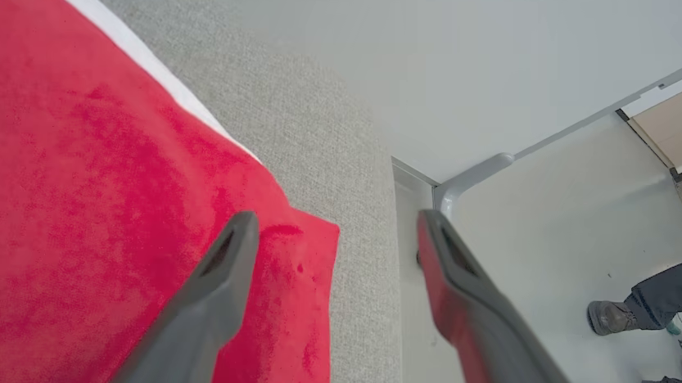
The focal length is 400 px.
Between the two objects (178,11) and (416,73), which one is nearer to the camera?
(178,11)

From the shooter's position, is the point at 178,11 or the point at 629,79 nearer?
the point at 178,11

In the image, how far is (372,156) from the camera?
12.57 inches

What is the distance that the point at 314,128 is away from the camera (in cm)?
27.8

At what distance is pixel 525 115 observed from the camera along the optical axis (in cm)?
74.8

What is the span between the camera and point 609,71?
656mm

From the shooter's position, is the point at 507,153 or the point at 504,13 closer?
the point at 504,13

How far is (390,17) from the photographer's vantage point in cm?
58.7

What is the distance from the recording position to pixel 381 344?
0.283 m

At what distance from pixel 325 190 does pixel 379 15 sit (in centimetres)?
41.7

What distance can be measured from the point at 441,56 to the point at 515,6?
121 millimetres

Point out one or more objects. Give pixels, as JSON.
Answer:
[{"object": "garment", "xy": [2, 184]}]

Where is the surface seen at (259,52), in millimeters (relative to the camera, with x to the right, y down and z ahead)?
(-55, -94, 270)

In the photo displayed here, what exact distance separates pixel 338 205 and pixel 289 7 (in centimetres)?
42.4

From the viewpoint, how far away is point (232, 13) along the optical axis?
26.7 cm

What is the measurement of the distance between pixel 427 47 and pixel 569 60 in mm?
222

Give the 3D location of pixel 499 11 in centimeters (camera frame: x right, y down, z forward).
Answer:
(22.2, -25.3, 57.5)

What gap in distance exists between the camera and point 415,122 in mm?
772
